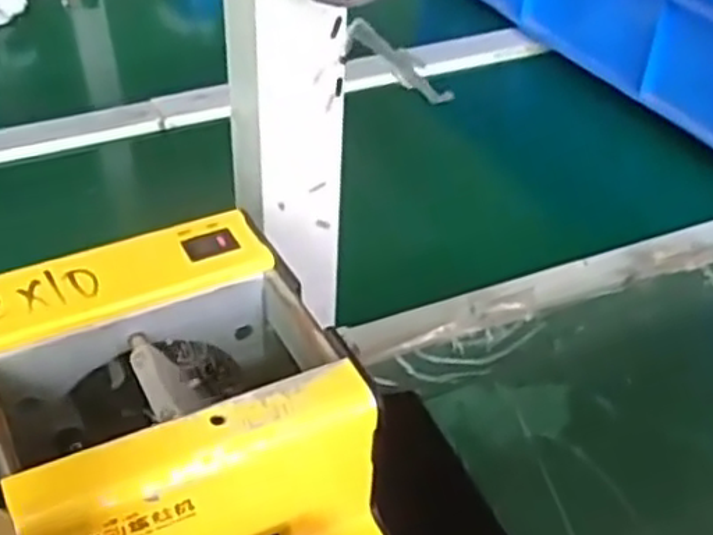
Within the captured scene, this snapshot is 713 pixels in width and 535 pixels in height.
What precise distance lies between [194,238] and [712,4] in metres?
0.481

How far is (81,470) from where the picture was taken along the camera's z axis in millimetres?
251

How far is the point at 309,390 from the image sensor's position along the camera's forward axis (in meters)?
0.283

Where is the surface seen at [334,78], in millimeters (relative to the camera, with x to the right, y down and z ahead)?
(-10, -79, 368)

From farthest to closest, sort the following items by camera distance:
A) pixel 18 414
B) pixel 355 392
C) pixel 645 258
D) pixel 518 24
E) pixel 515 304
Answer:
pixel 518 24 → pixel 645 258 → pixel 515 304 → pixel 18 414 → pixel 355 392

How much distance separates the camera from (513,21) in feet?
2.882

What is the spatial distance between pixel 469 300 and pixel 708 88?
0.286 metres

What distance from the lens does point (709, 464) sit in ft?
1.483

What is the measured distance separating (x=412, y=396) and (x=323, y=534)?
0.169 meters

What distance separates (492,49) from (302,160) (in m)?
0.539

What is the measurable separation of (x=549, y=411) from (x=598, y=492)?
57 mm

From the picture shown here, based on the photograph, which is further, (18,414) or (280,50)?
(280,50)

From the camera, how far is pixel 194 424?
26.8cm

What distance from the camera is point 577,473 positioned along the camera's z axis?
44.2 cm

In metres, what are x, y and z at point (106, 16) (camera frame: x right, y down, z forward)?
(-0.292, -0.289, 0.997)

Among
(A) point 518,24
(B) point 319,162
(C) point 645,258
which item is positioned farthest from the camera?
(A) point 518,24

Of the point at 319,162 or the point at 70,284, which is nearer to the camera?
the point at 70,284

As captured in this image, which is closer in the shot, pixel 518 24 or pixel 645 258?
pixel 645 258

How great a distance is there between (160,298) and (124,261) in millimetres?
22

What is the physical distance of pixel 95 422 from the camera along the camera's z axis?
1.134 ft

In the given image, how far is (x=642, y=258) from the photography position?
0.566 metres

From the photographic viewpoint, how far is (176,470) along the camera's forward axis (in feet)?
0.832

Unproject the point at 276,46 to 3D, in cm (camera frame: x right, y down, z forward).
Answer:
(-3.3, -8.8, 34.8)
